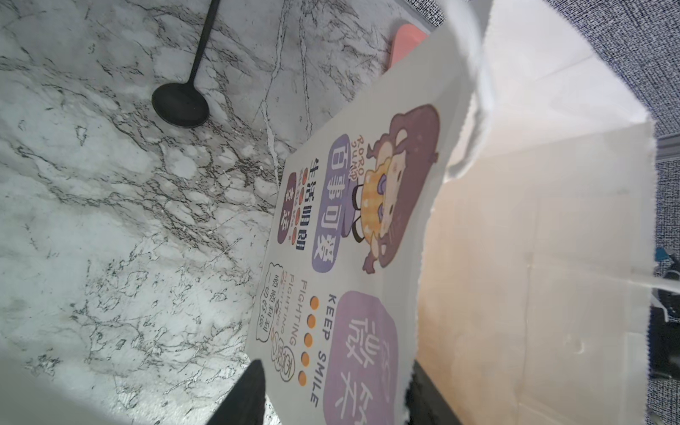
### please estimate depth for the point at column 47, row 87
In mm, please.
232 mm.

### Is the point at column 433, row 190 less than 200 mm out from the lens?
Yes.

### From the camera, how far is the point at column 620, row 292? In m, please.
0.145 m.

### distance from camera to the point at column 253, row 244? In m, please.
0.312 m.

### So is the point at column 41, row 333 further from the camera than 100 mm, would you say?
Yes.

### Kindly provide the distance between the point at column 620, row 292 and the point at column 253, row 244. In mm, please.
288 mm.

